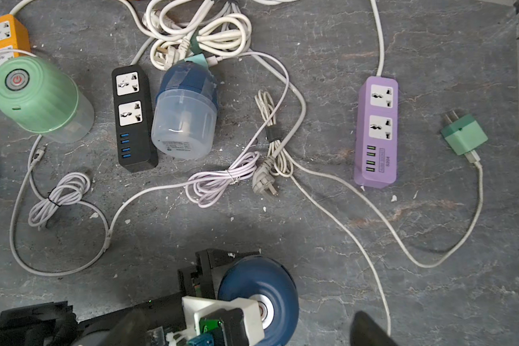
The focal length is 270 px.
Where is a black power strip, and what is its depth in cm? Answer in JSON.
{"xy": [134, 114], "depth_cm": 41.1}
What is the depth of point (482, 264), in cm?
38.5
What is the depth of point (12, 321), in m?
0.24
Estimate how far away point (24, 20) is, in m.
0.49
